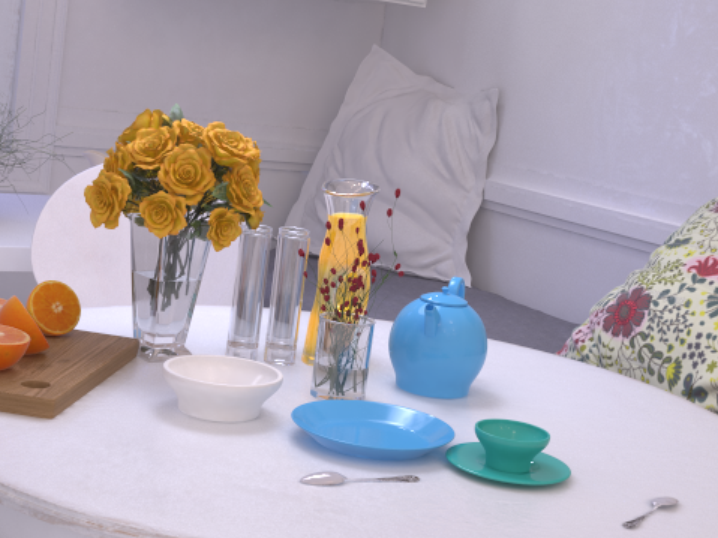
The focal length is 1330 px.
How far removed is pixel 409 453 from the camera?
4.98 feet

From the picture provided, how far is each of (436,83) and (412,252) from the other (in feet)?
1.80

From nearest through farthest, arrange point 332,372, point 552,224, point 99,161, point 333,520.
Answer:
point 333,520
point 332,372
point 99,161
point 552,224

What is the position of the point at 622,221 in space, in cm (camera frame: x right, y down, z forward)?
(65, -12, 327)

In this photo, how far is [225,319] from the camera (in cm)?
217

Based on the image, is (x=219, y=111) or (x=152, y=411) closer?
(x=152, y=411)

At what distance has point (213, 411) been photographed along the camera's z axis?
1595 millimetres

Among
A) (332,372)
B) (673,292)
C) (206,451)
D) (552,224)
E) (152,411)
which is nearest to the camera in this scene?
(206,451)

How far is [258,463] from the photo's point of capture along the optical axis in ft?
4.80

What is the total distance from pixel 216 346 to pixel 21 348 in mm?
422

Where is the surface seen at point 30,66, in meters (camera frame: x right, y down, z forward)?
(-0.89, -0.55, 3.61)

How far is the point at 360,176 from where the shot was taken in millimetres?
3846

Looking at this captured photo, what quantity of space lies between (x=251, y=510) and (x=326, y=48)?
9.61 ft

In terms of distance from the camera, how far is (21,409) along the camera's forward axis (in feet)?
5.02

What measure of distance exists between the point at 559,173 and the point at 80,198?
1.46 metres

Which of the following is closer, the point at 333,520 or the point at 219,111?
the point at 333,520

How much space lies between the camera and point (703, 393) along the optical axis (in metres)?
2.44

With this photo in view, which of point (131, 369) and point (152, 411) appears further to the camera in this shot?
point (131, 369)

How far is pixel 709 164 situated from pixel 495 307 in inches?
26.5

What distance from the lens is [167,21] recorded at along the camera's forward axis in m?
3.80

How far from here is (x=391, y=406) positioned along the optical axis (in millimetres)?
1680

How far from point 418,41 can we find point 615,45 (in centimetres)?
86

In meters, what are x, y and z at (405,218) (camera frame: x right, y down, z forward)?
(0.13, -0.15, 3.77)
